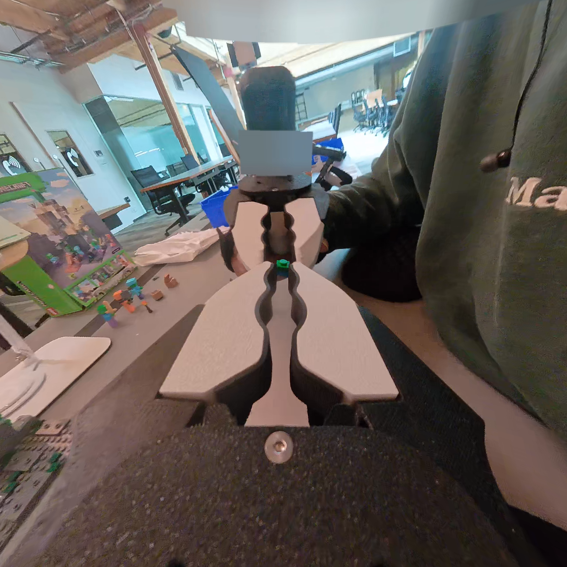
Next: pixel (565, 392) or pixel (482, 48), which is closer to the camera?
pixel (565, 392)
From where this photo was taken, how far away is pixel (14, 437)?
about 0.253 m
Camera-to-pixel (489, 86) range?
about 0.182 m
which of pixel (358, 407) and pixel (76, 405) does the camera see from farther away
pixel (76, 405)
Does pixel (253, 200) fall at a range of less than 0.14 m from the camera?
no
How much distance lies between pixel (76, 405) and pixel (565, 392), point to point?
about 0.445 m
